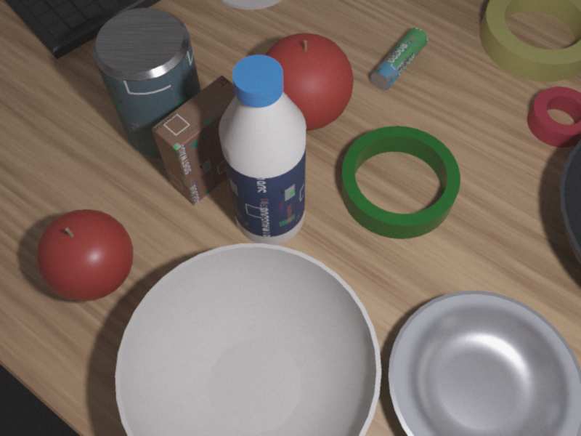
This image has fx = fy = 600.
Who is nearer to the camera, the bowl seen at (484, 370) or the battery seen at (399, 59)?

the bowl

What is the distance between the camera and the box seen at (195, 141)?

~18 inches

What's the distance from my viewpoint to the spot at (128, 34)?

~18 inches

What's the camera's distance to the can seen at (145, 70)?

~17 inches

Say the depth of the spot at (269, 378).

~17 inches

